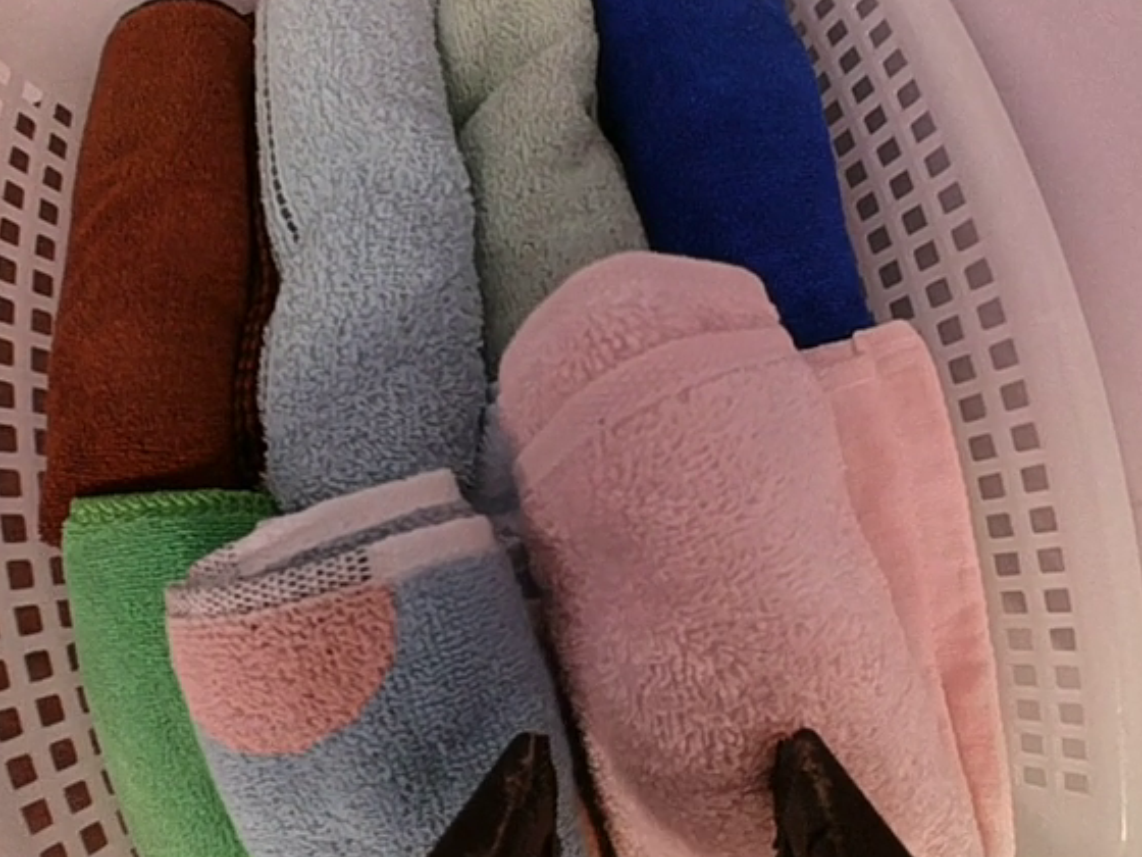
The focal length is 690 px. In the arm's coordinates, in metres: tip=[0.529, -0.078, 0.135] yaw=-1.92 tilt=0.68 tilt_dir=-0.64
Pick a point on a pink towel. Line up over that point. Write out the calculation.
Pink towel: at (724, 621)
Spot straight below the gripper: (664, 760)
Error right in the image ≈ 0.008 m
Error up in the image ≈ 0.021 m
Image right, in the arm's axes = (cos(yaw), sin(yaw)) = (cos(-1.92), sin(-1.92)) = (-0.342, -0.940)
Image up, in the arm's axes = (-sin(yaw), cos(yaw)) = (0.940, -0.342)
Move = error right * image right + error up * image up = 0.008 * (-0.342, -0.940) + 0.021 * (0.940, -0.342) = (0.017, -0.015) m
Goal = tip + move = (0.529, -0.078) + (0.017, -0.015) = (0.546, -0.093) m
Distance to move = sqrt(0.017^2 + (-0.015)^2) = 0.023 m
Lined up before the move (within 0.02 m)? 0.023 >= 0.02, so no
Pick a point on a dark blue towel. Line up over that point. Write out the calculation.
Dark blue towel: at (712, 113)
Spot straight below the gripper: (664, 760)
Error right in the image ≈ 0.023 m
Error up in the image ≈ 0.138 m
Image right, in the arm's axes = (cos(yaw), sin(yaw)) = (cos(-1.92), sin(-1.92)) = (-0.342, -0.940)
Image up, in the arm's axes = (-sin(yaw), cos(yaw)) = (0.940, -0.342)
Move = error right * image right + error up * image up = 0.023 * (-0.342, -0.940) + 0.138 * (0.940, -0.342) = (0.122, -0.069) m
Goal = tip + move = (0.529, -0.078) + (0.122, -0.069) = (0.651, -0.147) m
Distance to move = sqrt(0.122^2 + (-0.069)^2) = 0.140 m
Lined up before the move (within 0.02 m)? 0.140 >= 0.02, so no
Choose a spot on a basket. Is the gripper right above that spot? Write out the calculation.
Basket: at (953, 233)
Spot straight below the gripper: (664, 760)
Error right in the image ≈ 0.082 m
Error up in the image ≈ 0.107 m
Image right, in the arm's axes = (cos(yaw), sin(yaw)) = (cos(-1.92), sin(-1.92)) = (-0.342, -0.940)
Image up, in the arm's axes = (-sin(yaw), cos(yaw)) = (0.940, -0.342)
Move = error right * image right + error up * image up = 0.082 * (-0.342, -0.940) + 0.107 * (0.940, -0.342) = (0.073, -0.114) m
Goal = tip + move = (0.529, -0.078) + (0.073, -0.114) = (0.602, -0.192) m
Distance to move = sqrt(0.073^2 + (-0.114)^2) = 0.135 m
Lined up (within 0.02 m)? 0.135 >= 0.02, so no
